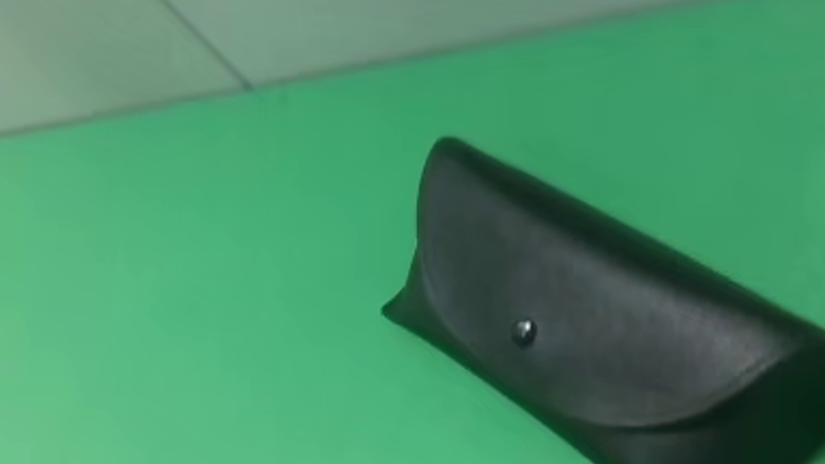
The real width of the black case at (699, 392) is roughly 6.8cm.
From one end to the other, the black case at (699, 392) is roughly 14.3cm.
